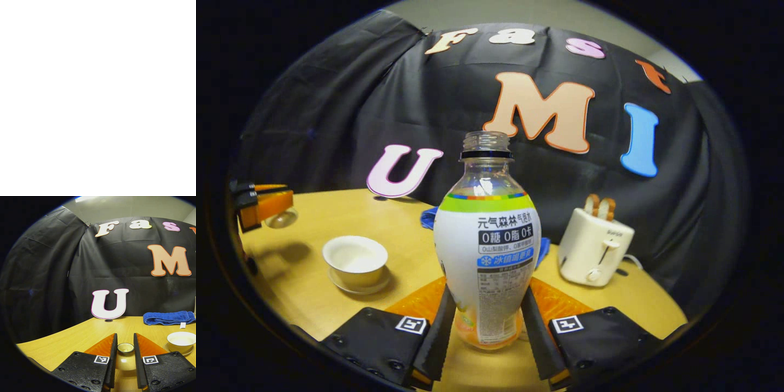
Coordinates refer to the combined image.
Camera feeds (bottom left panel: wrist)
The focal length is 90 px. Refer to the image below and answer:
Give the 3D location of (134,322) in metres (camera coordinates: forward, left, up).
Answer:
(0.469, -0.209, -0.204)

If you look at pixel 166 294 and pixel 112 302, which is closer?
pixel 166 294

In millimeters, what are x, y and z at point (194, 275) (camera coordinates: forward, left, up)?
(353, -752, 182)

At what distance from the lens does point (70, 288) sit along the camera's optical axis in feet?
2.372

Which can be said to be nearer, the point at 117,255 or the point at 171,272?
the point at 171,272

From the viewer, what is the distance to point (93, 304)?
0.667 meters

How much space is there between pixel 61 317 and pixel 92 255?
0.678 meters

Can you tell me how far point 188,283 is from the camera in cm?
39.4

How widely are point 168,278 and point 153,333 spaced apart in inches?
20.16

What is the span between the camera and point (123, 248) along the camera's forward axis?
66.9 centimetres

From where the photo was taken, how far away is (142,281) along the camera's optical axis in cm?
60.9

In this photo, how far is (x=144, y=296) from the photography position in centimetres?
60.9

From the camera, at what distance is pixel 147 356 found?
61mm

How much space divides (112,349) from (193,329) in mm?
416

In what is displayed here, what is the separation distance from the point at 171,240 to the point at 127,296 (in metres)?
0.747

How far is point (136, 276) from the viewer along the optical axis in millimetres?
630

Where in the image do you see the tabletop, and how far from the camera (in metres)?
(82,337), 0.318 metres
